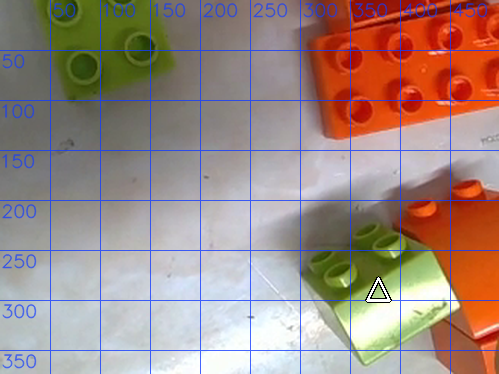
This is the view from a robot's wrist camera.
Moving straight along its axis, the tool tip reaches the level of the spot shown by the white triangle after 5 centimetres.
